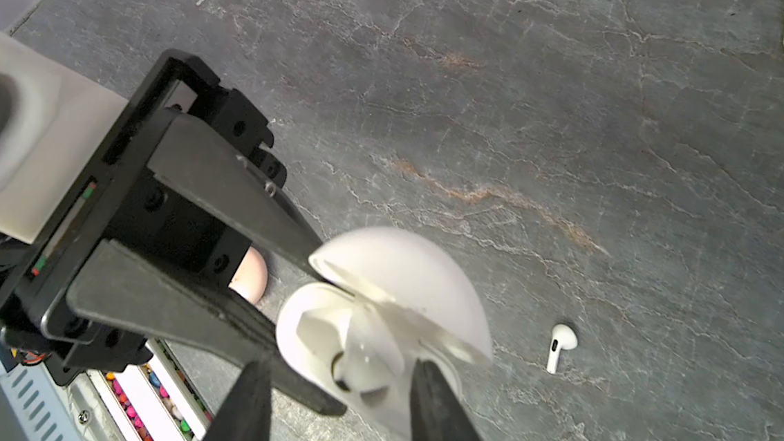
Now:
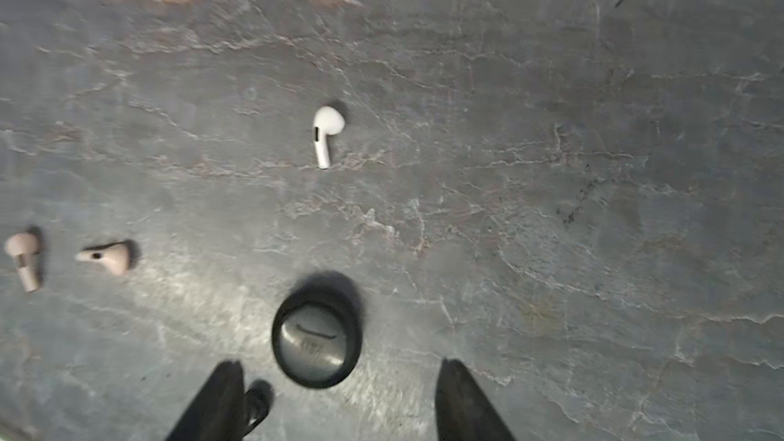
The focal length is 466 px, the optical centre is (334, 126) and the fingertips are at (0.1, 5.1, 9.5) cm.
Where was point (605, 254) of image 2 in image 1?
out of view
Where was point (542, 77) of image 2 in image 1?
[760, 375]
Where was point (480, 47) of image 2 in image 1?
[706, 327]
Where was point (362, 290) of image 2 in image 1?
out of view
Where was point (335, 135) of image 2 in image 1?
[566, 350]
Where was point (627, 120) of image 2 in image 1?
out of view
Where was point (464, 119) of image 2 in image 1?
[680, 382]
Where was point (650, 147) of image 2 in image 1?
out of view
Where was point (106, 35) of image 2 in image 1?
[401, 201]
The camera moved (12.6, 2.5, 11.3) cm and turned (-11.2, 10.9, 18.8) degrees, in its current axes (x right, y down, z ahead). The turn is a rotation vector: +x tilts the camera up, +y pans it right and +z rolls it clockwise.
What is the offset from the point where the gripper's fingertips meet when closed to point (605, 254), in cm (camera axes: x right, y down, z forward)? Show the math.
In image 1: out of view, so can't triangulate
Depth ~ 25.2 cm
Right of the camera ~ 14.7 cm
Down from the camera ~ 6.5 cm
Offset = (right, down, depth) - fingertips = (14.7, 6.5, 25.2) - (0.1, 5.1, 9.5) = (14.6, 1.4, 15.7) cm
Between the fingers? no
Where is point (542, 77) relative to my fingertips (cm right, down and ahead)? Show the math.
In image 1: (760, 375)
Lens distortion: small
With the camera's turn undone = (760, 375) rotated by (11.2, -10.9, -18.8) degrees = (637, 137)
Shift in x = 637 - 542 = 95 px
Pixels from centre = 637 - 334 = 303 px
Depth = (focal length * move right - pixels from centre * move ahead) / shift = (466 * 12.6 - 303 * 11.3) / 95 = (5871.6 - 3423.9) / 95 = 2447.7 / 95 = 25.8 cm
Right of the camera ~ 11.5 cm
Down from the camera ~ -2.5 cm
Offset = (right, down, depth) - fingertips = (11.5, -2.5, 25.8) - (0.1, 5.1, 9.5) = (11.4, -7.6, 16.3) cm
Between the fingers? no
